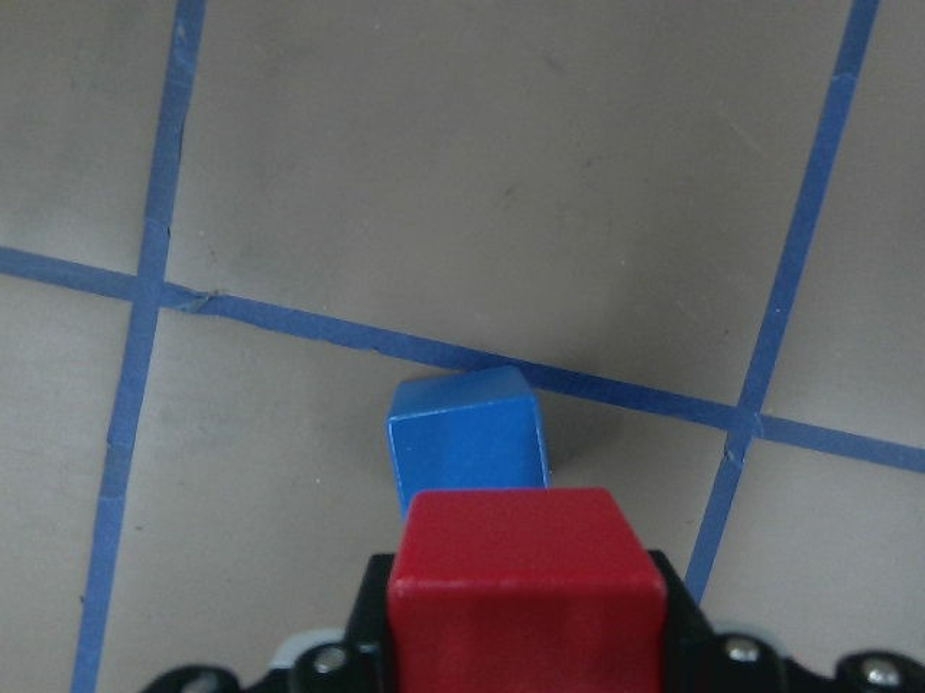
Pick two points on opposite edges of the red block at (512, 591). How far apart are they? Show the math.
Real span ≈ 5.2 cm
Edges: (389, 591), (665, 591)
Span in the image = 665 − 389 = 276 px
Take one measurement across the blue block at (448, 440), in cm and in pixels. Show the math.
Real span ≈ 4.9 cm
Edges: (390, 450), (541, 425)
Span in the image = √((541 − 390)² + (450 − 425)²) = 153 px
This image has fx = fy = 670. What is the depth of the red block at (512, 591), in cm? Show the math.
Distance = focal length × real span ÷ span in the image = 670 × 5.2 ÷ 276 = 12.6 cm
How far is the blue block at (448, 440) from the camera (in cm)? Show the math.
Distance = focal length × real span ÷ span in the image = 670 × 4.9 ÷ 153 = 21.5 cm
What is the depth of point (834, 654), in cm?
28.5
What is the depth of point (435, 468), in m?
0.213
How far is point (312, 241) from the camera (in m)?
0.249
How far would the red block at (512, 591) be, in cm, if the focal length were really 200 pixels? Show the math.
Distance = focal length × real span ÷ span in the image = 200 × 5.2 ÷ 276 = 3.8 cm
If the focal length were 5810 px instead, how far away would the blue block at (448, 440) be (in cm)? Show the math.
Distance = focal length × real span ÷ span in the image = 5810 × 4.9 ÷ 153 = 186.1 cm
